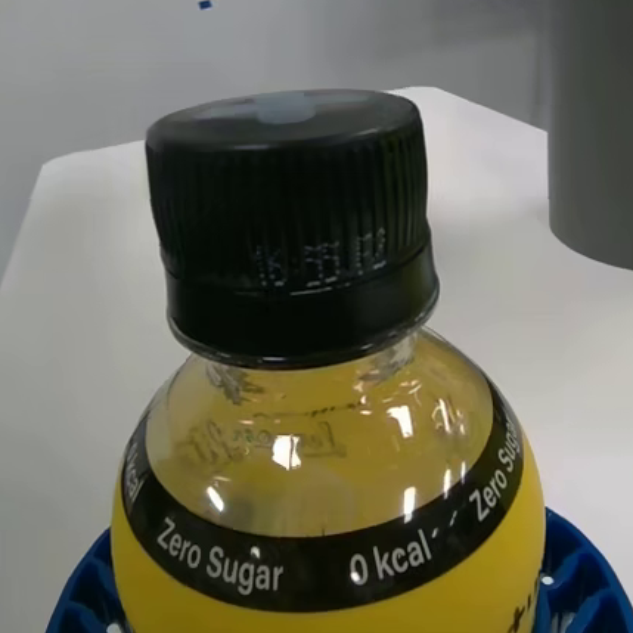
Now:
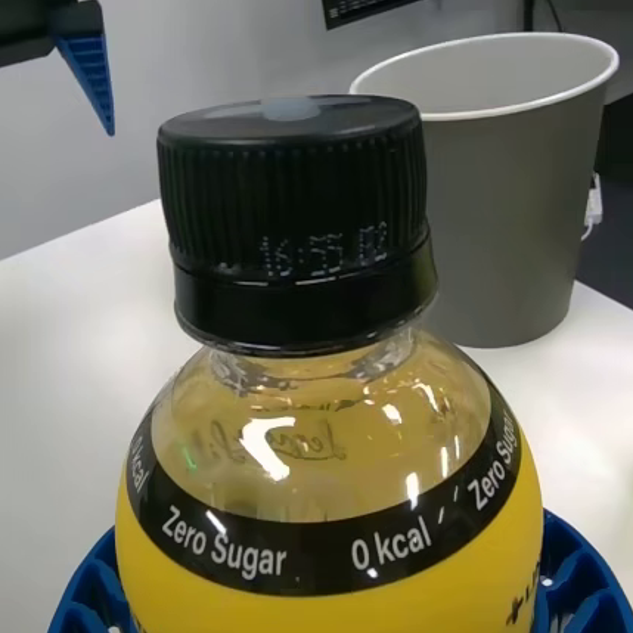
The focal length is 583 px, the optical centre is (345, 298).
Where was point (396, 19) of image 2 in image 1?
[522, 14]
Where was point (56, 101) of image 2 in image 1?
[168, 39]
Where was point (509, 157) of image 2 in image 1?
out of view
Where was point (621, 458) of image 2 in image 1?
out of view
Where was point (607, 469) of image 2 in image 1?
out of view
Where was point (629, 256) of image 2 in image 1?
out of view
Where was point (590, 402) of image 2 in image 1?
out of view
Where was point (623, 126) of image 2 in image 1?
out of view
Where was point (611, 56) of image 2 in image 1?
out of view
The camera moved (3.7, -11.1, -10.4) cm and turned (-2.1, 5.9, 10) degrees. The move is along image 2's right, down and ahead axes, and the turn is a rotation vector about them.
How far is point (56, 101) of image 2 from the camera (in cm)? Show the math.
Same point in image 1: (168, 39)
Lens distortion: small
With the camera's turn undone = (168, 39) rotated by (2.1, -5.9, -10) degrees = (49, 44)
Disparity in y = 44 - 101 = -57 px
Pixels from centre = 44 - 298 = -254 px
Depth = (focal length * move down - pixels from centre * move ahead) / disparity = (583 * (-11.1) - (-254) * (-10.4)) / (-57) = (-6471.3 - 2641.6) / (-57) = -9112.9 / (-57) = 159.9 cm
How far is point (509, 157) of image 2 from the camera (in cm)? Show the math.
Same point in image 1: out of view, so can't triangulate
Estimated depth: about 40.2 cm
